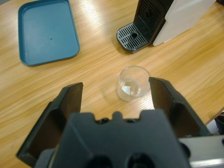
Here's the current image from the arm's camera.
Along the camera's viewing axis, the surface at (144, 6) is 25.4 cm out.
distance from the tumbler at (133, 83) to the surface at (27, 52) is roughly 32.8 cm
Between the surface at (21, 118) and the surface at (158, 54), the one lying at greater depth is the surface at (158, 54).
